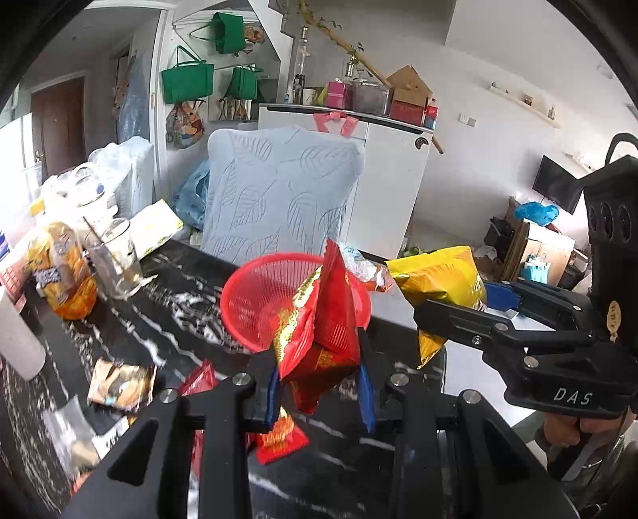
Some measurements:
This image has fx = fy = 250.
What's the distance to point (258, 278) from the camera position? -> 33.1 centimeters
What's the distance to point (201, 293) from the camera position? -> 34.3 centimeters
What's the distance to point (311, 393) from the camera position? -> 9.8 centimeters
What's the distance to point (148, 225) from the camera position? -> 39.3 centimeters
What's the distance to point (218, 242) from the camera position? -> 64.8 centimeters
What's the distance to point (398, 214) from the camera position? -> 151.4 centimeters
